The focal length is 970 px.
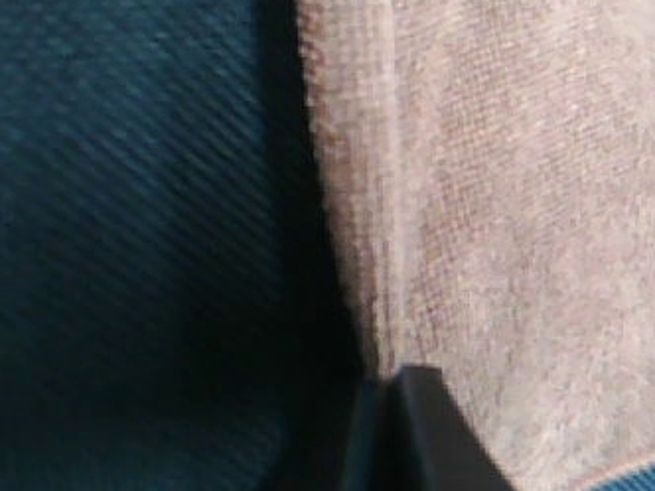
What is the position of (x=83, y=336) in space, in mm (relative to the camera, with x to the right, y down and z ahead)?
(-28, 10, 114)

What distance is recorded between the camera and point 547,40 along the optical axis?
0.146m

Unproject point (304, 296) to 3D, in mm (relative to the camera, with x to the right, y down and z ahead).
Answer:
(-3, 7, 130)

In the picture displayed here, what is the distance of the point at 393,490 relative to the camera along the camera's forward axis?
0.336 feet

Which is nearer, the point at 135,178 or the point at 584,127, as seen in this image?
the point at 135,178

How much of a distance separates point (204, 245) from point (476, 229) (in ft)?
0.145

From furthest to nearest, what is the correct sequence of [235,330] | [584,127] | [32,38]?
[584,127] → [235,330] → [32,38]

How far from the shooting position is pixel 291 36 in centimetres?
12.1

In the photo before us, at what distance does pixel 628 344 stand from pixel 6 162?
112 mm

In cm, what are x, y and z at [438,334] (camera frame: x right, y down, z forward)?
(1.6, 1.3, 14.2)

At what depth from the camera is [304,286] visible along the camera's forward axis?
0.424 feet

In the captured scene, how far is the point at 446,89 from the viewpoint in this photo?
135mm

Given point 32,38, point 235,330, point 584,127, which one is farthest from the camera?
point 584,127

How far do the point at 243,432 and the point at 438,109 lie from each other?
0.168 ft

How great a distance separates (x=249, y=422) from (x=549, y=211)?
59 millimetres

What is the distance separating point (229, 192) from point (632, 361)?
3.48 inches

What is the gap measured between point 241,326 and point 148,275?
0.015 meters

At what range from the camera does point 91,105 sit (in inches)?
4.24

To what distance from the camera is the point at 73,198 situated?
0.109 m

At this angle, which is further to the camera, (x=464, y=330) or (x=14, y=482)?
(x=464, y=330)

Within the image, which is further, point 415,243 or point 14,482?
point 415,243

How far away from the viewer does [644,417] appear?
0.177 meters

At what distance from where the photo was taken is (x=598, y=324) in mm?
165
